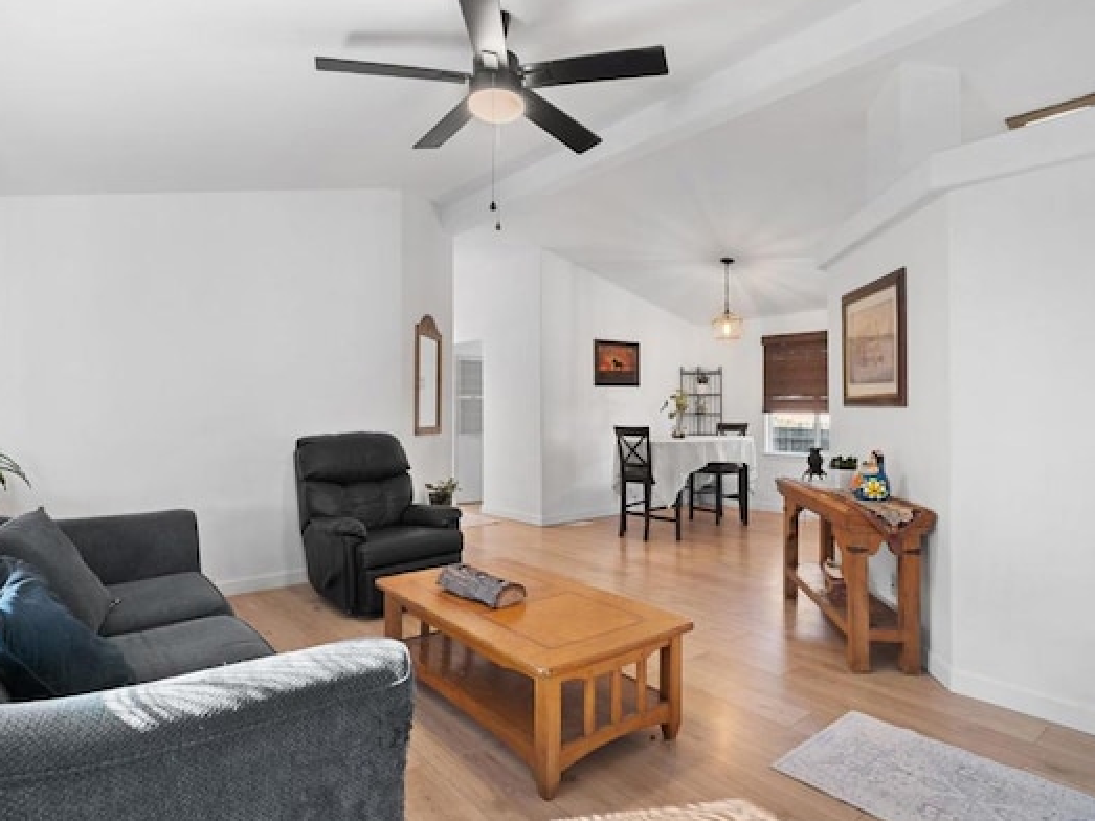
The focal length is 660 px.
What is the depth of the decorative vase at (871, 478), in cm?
314.0
